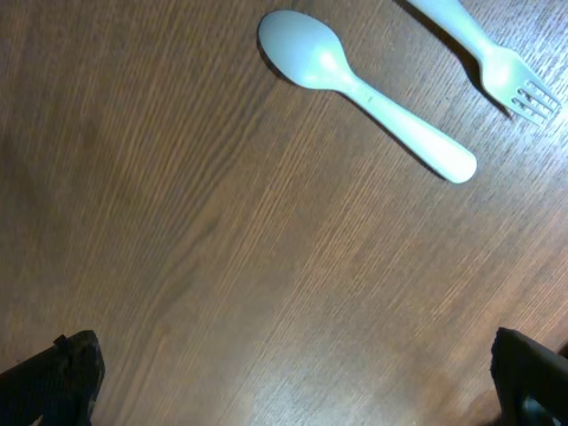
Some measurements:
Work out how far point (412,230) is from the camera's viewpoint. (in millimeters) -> 268 millimeters
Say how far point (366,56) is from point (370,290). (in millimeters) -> 164 millimeters
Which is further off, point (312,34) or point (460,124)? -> point (460,124)
